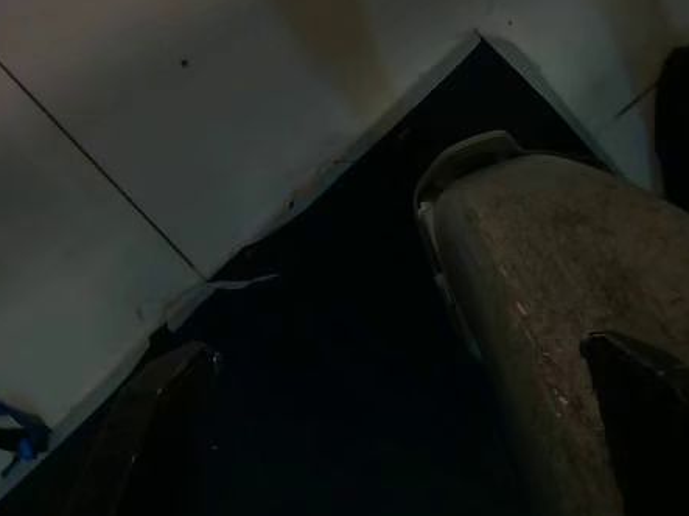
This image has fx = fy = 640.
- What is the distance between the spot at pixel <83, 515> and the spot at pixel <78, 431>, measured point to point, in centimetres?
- 59.7 cm
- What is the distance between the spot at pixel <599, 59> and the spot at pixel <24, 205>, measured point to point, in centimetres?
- 52.3 cm
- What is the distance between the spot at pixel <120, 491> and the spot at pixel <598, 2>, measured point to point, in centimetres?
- 58.1 cm
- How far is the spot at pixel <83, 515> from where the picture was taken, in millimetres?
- 69 mm
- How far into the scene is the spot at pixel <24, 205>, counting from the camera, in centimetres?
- 56.0 cm
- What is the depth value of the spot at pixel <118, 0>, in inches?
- 20.5 in
